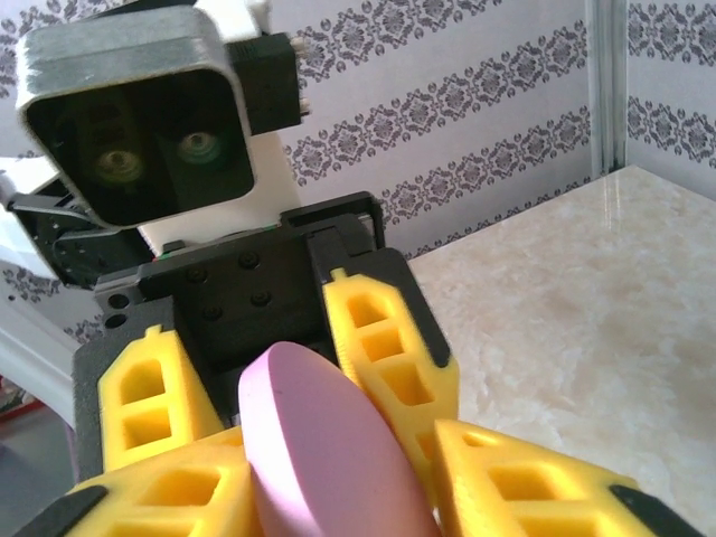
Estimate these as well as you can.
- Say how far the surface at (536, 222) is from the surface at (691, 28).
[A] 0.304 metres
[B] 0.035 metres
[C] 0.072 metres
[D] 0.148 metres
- A
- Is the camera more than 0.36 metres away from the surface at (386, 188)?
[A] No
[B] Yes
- B
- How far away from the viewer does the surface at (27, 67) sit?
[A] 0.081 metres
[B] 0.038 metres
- A
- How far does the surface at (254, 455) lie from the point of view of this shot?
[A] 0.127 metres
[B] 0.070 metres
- B
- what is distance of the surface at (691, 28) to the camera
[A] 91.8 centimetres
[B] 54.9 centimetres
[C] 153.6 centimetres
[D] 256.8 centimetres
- B
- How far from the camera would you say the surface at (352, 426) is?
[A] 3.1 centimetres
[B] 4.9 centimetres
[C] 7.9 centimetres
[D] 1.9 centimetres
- C
